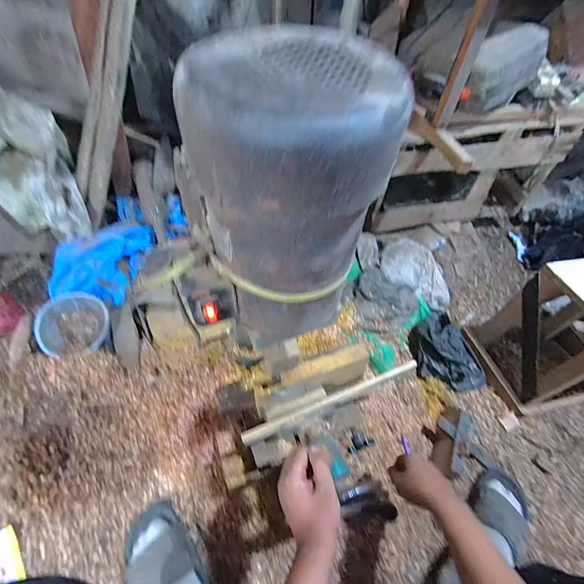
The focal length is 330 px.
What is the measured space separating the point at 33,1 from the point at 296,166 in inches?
57.13

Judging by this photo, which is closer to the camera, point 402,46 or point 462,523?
point 462,523

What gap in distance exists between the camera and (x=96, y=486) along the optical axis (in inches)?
27.19

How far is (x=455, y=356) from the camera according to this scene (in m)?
0.83

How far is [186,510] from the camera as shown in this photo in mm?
670

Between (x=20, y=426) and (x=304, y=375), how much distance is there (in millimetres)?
715

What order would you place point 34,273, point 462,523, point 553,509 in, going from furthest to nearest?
point 34,273, point 553,509, point 462,523

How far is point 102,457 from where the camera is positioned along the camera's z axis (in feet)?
2.38

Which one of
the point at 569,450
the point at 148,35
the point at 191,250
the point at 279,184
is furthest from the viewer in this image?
the point at 148,35

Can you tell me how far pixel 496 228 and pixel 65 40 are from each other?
1671mm

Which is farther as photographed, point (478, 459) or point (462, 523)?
point (478, 459)

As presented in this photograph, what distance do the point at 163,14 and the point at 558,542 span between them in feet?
5.38

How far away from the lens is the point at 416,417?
0.81 metres

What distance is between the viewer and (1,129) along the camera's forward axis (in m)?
0.91

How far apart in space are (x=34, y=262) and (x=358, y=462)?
1135mm

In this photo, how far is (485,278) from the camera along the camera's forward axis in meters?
1.18

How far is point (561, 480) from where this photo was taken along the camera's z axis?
2.618 feet

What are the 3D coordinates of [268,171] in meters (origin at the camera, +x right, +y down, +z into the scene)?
(-0.011, -0.059, 0.160)

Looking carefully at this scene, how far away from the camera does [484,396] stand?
2.868ft

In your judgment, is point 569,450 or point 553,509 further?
point 569,450

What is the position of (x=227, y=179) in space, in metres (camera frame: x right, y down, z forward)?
(-0.034, -0.060, 0.175)

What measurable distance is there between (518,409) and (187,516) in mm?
832

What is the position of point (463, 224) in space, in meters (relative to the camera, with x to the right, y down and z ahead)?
(0.643, -0.253, 1.232)
